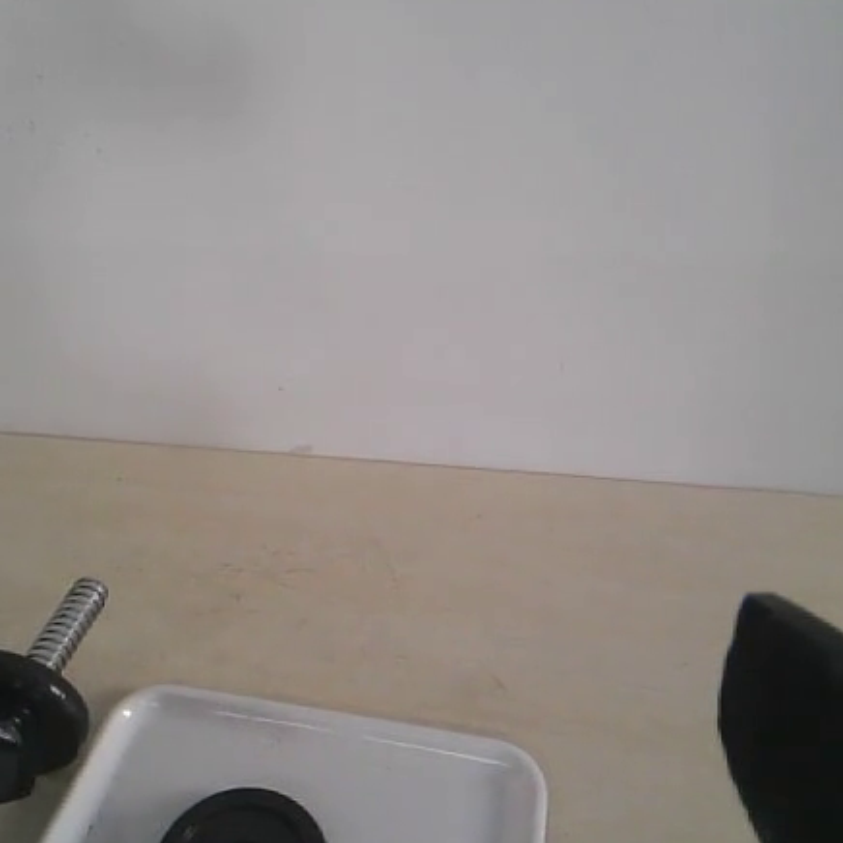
Please state the horizontal and vertical adjustment that aligns the gripper's axis with the tray at column 414, row 807.
=> 3.8 cm to the right / 32.2 cm down
How far must you still advance to be level with the tray at column 414, row 807?
=> 30.9 cm
